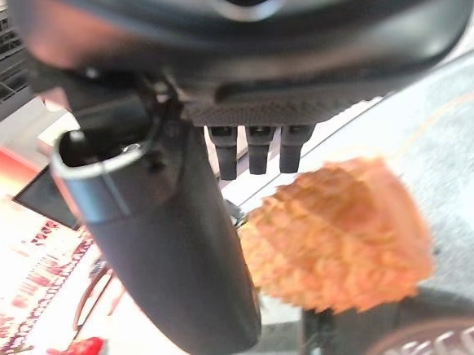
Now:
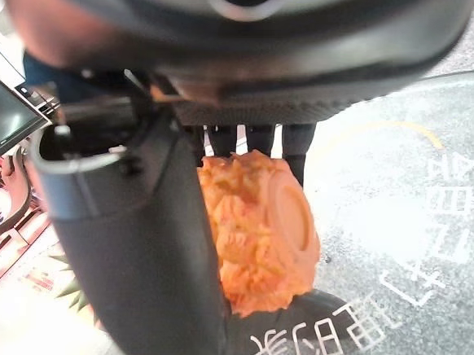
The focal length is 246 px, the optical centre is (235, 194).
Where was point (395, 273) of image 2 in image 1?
out of view
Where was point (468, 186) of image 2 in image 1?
out of view
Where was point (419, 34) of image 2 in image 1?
on the gripper
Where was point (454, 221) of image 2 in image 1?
out of view
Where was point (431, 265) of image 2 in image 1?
out of view
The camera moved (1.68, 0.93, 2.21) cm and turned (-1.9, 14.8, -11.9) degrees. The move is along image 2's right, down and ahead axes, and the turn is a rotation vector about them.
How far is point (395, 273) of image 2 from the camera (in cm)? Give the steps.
Match in image 1: out of view, so can't triangulate
Depth: about 12.6 cm
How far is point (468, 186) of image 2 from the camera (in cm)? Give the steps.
Match in image 1: out of view, so can't triangulate
Depth: about 13.4 cm
